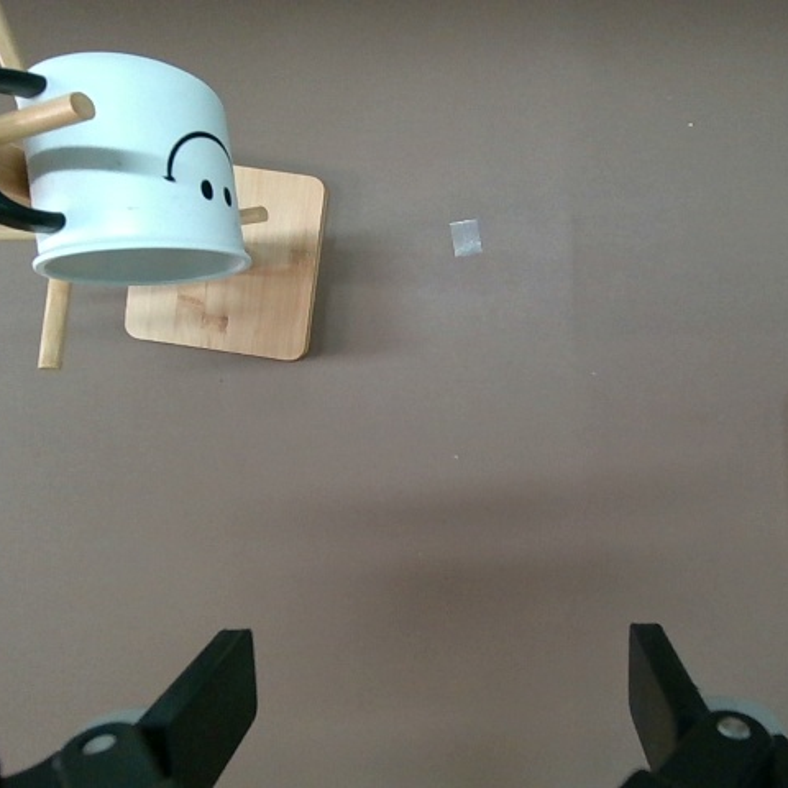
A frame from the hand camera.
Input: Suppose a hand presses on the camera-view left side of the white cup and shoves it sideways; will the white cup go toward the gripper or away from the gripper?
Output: toward the gripper
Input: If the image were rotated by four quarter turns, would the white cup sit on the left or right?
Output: left
